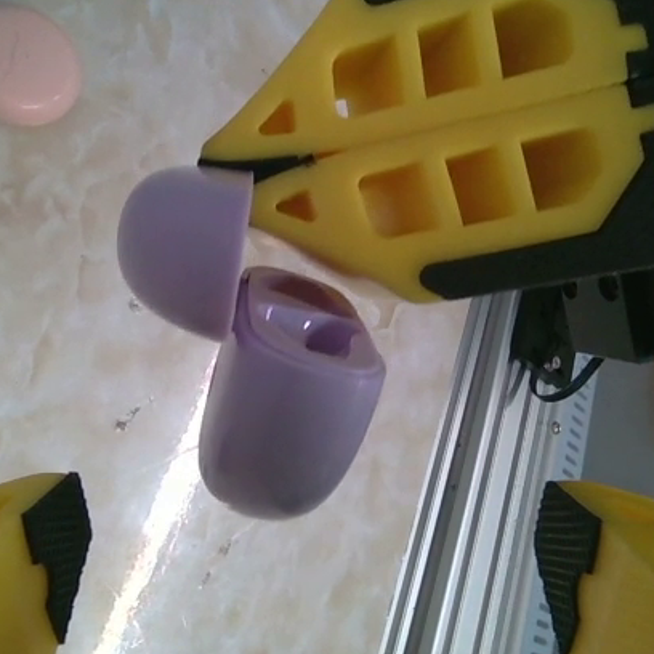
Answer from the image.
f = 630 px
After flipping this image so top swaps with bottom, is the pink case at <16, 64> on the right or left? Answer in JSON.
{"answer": "left"}
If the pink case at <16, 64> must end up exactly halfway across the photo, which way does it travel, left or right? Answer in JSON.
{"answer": "right"}
